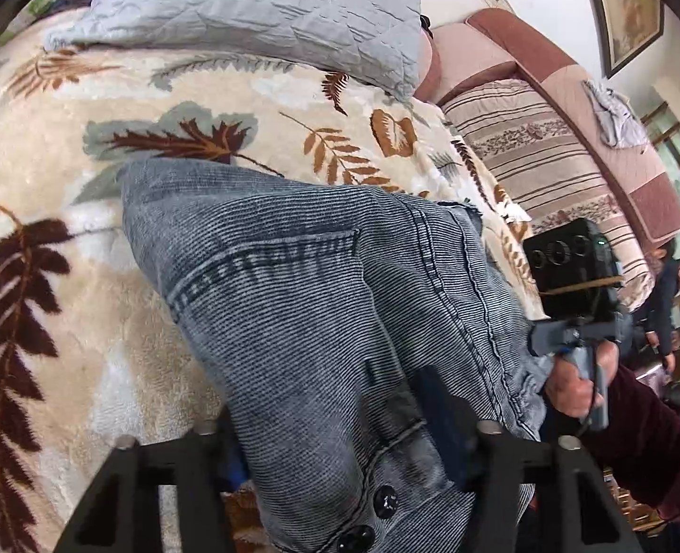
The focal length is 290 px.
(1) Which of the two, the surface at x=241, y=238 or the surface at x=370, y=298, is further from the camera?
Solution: surface at x=370, y=298
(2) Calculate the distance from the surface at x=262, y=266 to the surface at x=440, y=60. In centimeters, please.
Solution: 94.9
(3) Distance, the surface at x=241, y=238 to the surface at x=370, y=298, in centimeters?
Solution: 5.7
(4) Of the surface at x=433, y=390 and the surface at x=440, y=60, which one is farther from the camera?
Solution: surface at x=440, y=60
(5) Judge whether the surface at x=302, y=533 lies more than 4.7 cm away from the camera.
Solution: yes
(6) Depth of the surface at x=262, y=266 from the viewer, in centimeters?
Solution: 9.5
